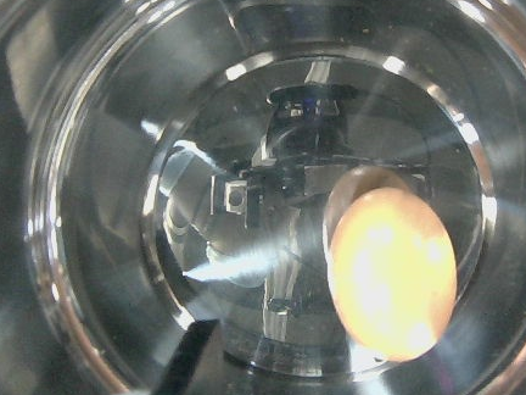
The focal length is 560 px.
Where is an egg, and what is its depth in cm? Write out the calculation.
Position in the image: (390, 268)
Opposite edges: (392, 188), (392, 360)
Apparent size = 360 - 188 = 172 px
Actual size: about 5.2 cm
Distance = focal length * actual size / apparent size = 560 * 5.2 / 172 = 16.9 cm
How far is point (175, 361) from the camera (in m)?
0.12
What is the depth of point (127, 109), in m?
0.24
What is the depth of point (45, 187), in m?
0.21
